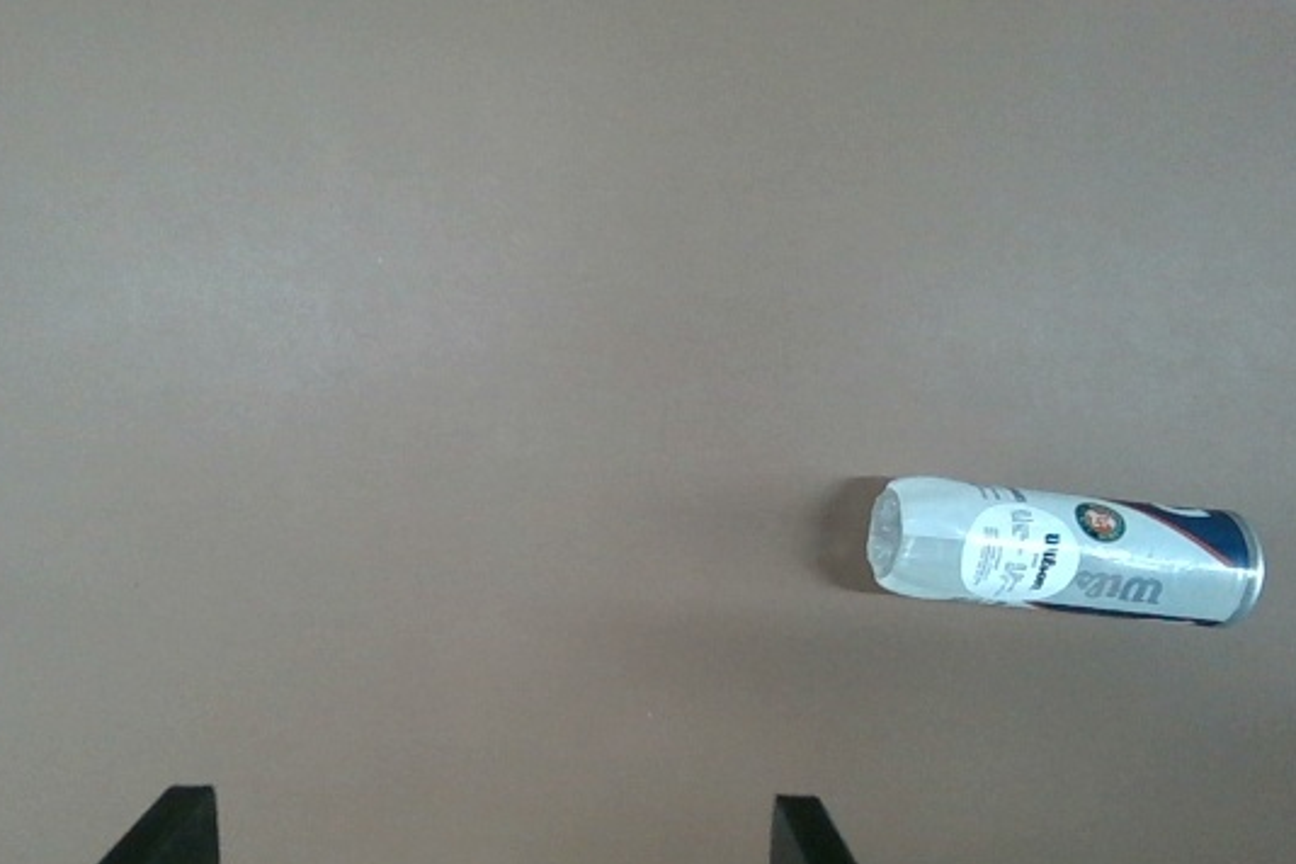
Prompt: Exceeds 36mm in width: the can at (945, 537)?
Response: yes

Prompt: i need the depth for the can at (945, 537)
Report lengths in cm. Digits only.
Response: 55.4

